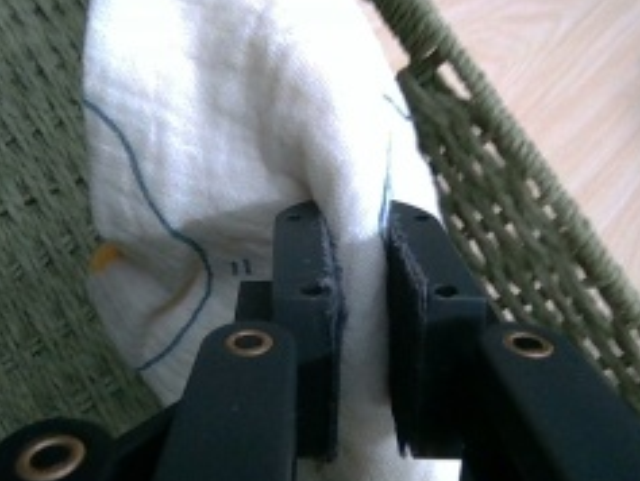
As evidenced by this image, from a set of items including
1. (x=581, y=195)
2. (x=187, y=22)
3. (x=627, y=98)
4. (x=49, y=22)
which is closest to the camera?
(x=187, y=22)

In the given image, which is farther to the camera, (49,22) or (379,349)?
(49,22)

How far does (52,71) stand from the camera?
0.23 m

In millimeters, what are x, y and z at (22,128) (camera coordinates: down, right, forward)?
(-44, -116, 222)

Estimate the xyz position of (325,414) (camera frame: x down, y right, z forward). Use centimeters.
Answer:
(2.4, 0.1, 8.1)

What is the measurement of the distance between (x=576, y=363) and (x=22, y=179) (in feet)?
0.68

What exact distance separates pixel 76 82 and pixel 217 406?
21.6 cm

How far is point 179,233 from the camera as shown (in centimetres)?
12.3

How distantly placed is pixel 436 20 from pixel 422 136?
0.04 m

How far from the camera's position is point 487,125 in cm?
18.5

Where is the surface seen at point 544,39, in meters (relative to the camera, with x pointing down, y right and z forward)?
(-0.148, 0.164, 0.427)

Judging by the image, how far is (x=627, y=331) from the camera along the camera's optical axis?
18.6 centimetres

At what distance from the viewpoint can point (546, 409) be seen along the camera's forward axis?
0.06m

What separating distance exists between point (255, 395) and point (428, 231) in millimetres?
43

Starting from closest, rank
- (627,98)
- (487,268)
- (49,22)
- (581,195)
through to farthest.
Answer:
1. (487,268)
2. (49,22)
3. (581,195)
4. (627,98)

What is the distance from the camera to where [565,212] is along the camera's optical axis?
18.0cm

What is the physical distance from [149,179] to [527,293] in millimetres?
141

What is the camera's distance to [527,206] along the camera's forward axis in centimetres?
18.7

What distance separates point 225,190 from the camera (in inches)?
4.60

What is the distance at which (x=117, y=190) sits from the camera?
121 mm

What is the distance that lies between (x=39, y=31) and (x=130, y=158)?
16.1cm

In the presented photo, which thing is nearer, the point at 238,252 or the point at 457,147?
the point at 238,252

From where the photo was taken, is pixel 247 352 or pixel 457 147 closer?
pixel 247 352
